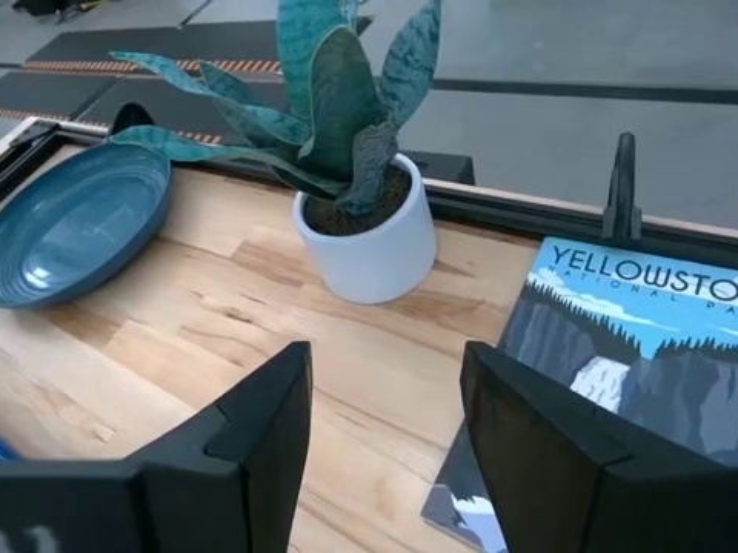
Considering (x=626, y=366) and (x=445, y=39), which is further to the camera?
(x=445, y=39)

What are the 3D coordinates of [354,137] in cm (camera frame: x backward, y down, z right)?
(-28.0, -7.7, -0.9)

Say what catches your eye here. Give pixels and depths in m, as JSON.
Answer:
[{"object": "potted plant", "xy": [359, 185], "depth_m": 0.315}]

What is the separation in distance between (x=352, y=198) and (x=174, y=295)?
0.736 ft

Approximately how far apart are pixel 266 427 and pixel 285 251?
0.396m

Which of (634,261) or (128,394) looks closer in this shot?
(634,261)

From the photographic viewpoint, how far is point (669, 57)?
6.204 ft

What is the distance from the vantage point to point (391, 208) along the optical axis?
35.7cm

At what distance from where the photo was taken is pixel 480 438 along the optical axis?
0.313 feet

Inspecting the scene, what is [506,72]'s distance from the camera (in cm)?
212.7

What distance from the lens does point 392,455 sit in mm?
320

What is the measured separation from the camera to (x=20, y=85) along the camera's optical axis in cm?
377.9

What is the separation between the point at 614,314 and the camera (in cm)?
33.7

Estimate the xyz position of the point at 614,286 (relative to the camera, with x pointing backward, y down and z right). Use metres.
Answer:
(-0.348, 0.007, 0.165)

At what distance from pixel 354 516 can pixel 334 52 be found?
0.257 meters

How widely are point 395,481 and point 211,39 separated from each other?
3.587m

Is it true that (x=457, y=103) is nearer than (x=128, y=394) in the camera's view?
No

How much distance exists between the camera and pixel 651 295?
337mm
